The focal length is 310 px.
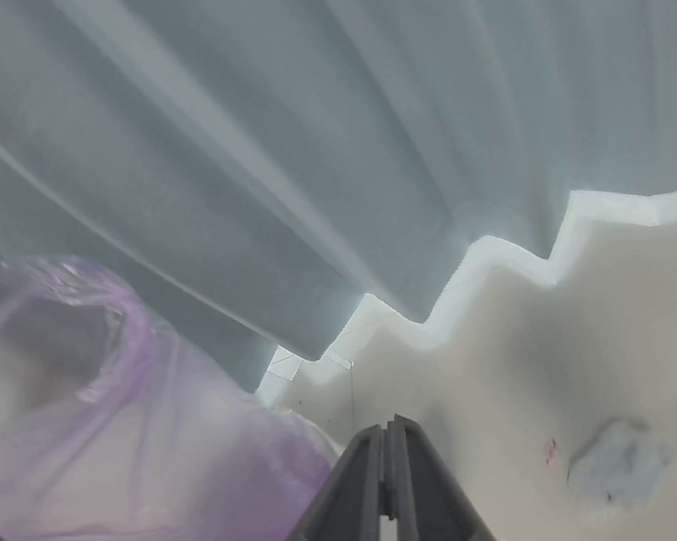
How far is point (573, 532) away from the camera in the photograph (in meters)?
0.196

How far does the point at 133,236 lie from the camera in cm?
35.4

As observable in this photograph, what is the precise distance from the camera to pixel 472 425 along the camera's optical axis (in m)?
0.355

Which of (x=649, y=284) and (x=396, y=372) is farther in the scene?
(x=396, y=372)

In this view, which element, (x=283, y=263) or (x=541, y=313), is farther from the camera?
(x=283, y=263)

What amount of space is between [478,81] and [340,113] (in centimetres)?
14.1

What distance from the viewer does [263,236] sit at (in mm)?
443

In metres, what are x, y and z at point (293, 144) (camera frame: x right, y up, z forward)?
(-0.045, 0.121, 0.287)

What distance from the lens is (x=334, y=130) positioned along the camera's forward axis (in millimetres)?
303

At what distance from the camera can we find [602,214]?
13.93 inches

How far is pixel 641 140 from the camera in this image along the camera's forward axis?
0.784 feet

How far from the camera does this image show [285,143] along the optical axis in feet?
0.931

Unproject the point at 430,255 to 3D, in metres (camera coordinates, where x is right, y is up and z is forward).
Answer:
(0.131, 0.021, 0.428)

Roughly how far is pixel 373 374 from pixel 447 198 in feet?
1.010

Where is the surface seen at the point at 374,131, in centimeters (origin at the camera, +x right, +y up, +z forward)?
(3.7, 15.3, 32.1)

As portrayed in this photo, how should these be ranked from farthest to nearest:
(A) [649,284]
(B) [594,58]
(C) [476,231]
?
1. (C) [476,231]
2. (A) [649,284]
3. (B) [594,58]

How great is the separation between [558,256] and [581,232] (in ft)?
0.181

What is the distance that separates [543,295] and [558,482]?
0.249 meters

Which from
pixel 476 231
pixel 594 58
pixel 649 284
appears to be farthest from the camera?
pixel 476 231

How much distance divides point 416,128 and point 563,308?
30.6cm

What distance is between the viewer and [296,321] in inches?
20.51

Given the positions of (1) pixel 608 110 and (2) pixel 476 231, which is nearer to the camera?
(1) pixel 608 110

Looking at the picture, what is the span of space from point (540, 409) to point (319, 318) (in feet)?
1.224
